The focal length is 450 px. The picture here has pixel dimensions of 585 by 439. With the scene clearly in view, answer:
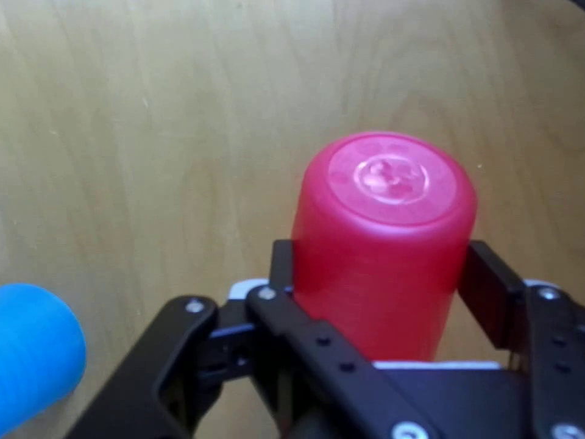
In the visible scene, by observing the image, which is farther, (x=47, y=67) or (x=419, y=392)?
(x=47, y=67)

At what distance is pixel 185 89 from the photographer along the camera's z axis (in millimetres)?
231

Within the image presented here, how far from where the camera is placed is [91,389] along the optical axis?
269mm

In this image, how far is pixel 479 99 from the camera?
0.700ft

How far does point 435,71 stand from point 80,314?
0.770ft

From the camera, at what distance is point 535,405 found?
0.075 meters

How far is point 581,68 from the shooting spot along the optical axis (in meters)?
0.205

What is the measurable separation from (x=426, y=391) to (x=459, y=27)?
181mm

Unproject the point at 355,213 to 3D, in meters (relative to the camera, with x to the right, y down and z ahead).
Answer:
(0.019, -0.002, 0.133)

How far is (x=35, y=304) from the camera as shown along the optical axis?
0.248 metres

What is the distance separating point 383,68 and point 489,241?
0.100 metres

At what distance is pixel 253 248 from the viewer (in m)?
0.240

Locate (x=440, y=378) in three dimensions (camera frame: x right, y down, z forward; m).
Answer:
(0.031, 0.033, 0.093)

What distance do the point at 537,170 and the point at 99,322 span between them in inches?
9.82

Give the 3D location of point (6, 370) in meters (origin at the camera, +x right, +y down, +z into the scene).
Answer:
(-0.136, 0.072, 0.214)

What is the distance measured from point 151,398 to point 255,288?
0.150ft

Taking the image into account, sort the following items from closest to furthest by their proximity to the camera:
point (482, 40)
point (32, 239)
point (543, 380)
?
point (543, 380)
point (482, 40)
point (32, 239)

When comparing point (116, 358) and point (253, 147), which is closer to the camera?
point (253, 147)

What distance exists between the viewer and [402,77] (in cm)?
21.6

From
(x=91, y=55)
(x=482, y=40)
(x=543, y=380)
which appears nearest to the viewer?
(x=543, y=380)

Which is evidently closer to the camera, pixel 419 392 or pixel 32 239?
pixel 419 392

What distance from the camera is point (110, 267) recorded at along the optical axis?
0.832 ft

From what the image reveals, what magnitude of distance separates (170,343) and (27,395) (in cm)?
17.3
